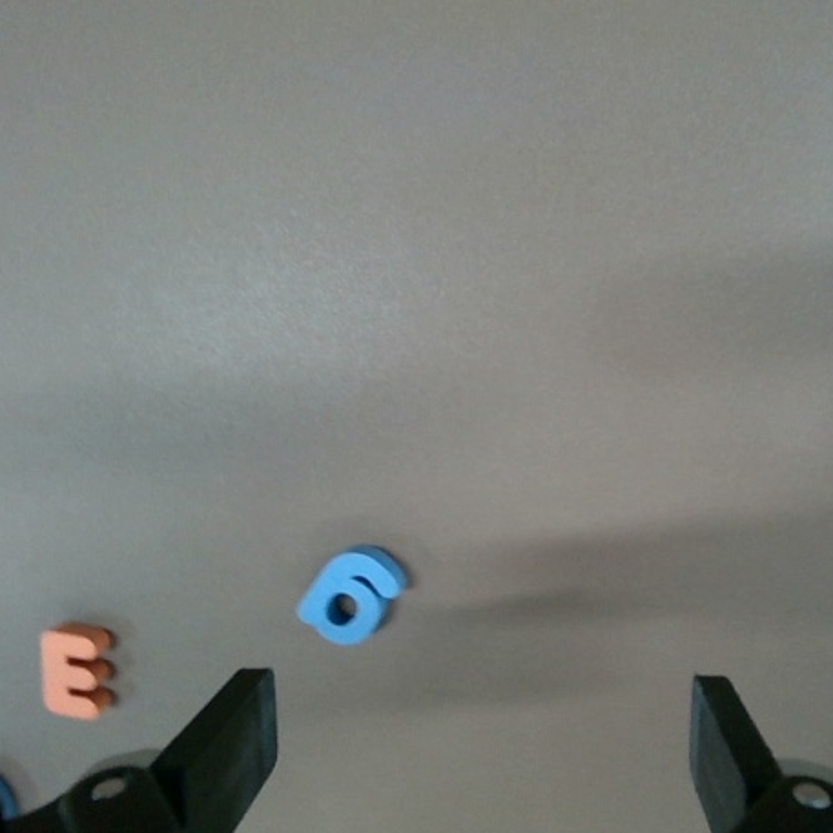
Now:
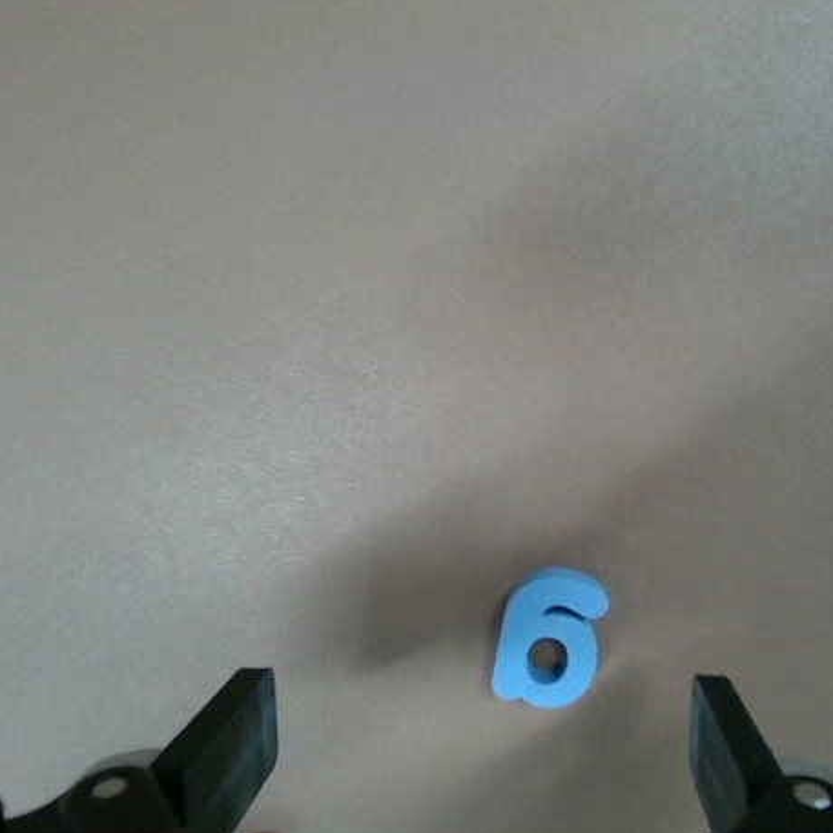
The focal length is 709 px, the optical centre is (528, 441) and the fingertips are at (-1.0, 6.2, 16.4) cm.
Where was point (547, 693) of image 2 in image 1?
[335, 632]
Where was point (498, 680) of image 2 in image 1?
[302, 608]
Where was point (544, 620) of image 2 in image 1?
[348, 582]
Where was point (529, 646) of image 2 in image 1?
[331, 595]
